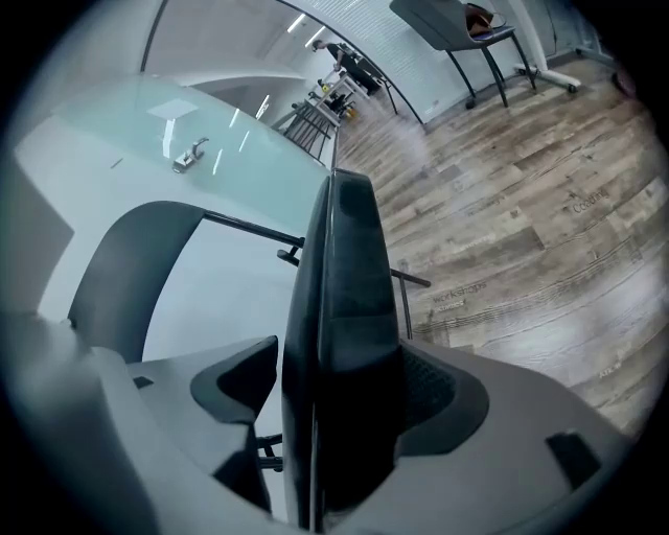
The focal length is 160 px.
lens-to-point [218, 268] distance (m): 0.57
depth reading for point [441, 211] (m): 0.61
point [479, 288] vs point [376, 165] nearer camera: point [479, 288]
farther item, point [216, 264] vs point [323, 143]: point [323, 143]
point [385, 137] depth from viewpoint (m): 1.24
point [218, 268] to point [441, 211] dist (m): 1.00
